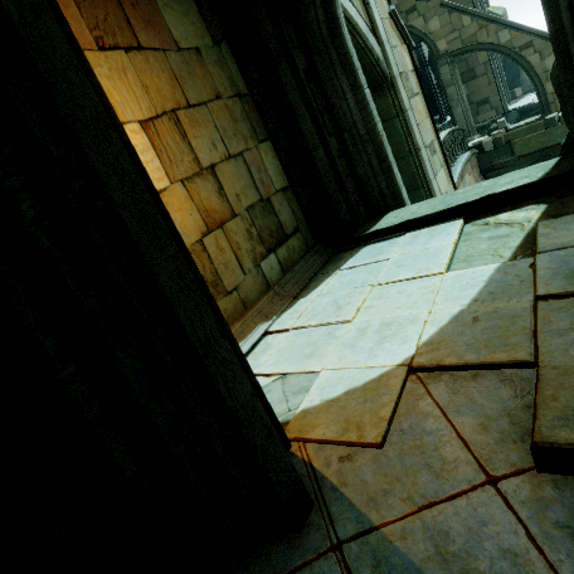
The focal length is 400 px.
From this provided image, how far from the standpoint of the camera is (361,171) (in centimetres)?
689

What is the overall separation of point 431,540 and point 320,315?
2.85 m

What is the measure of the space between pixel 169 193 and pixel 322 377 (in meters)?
2.62

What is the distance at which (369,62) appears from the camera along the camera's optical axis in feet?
29.4

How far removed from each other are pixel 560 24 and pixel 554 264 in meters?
3.65

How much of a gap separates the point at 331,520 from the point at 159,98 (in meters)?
4.50

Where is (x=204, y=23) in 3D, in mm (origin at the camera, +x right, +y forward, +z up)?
(-1159, 5446, 3690)

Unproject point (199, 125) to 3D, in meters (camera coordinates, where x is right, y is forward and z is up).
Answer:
(-1.12, 5.02, 2.07)

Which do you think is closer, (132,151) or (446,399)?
(132,151)

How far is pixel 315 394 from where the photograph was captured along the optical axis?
130 inches

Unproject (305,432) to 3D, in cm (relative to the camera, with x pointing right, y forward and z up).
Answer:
(12, 295, -104)

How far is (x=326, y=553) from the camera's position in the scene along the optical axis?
210 centimetres

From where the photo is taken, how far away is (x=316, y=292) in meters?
5.43

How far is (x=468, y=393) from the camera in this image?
2692 millimetres

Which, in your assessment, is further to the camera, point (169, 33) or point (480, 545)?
point (169, 33)

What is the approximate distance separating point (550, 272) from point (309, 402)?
2247 mm

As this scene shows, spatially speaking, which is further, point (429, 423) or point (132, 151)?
point (429, 423)

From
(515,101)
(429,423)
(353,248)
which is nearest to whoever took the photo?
(429,423)

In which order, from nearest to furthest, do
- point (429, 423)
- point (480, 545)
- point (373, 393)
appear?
point (480, 545), point (429, 423), point (373, 393)

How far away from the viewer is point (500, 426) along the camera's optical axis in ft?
7.78

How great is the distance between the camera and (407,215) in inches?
246

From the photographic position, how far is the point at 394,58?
9710 millimetres

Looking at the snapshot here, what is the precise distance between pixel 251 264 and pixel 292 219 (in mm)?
1385
